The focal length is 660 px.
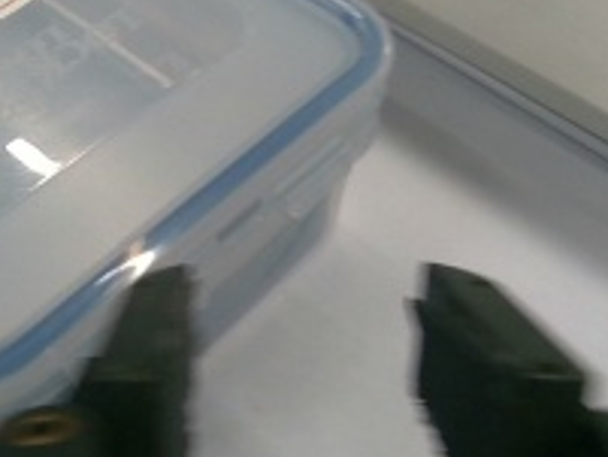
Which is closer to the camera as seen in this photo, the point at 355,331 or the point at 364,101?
the point at 364,101

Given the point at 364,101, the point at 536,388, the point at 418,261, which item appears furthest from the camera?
the point at 418,261

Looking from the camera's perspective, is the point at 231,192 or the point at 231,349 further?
the point at 231,349

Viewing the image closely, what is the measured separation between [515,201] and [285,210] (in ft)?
0.318

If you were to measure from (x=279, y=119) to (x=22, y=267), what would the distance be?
0.191 feet

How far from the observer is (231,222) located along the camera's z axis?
0.432 ft

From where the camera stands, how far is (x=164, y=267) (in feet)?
0.390

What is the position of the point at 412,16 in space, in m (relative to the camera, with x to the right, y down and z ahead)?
(0.038, -0.074, 0.241)

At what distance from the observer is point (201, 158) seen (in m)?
0.129

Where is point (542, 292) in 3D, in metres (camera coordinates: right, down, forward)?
(0.069, 0.019, 0.195)

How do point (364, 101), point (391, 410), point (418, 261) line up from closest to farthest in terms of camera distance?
point (364, 101)
point (391, 410)
point (418, 261)

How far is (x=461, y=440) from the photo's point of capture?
84 millimetres

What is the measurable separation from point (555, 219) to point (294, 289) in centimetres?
8.5

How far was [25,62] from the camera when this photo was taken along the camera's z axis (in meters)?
0.137

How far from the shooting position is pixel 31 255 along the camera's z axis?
0.376ft

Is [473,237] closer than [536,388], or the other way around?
[536,388]

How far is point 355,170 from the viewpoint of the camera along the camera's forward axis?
8.51 inches

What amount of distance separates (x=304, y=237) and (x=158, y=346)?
0.385 ft

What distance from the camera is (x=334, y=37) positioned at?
151mm

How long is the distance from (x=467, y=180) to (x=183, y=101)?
0.367ft

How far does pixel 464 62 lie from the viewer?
23.9 centimetres

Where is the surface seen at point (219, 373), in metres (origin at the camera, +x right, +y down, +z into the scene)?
(-0.023, 0.039, 0.173)

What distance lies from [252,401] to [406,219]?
75 mm
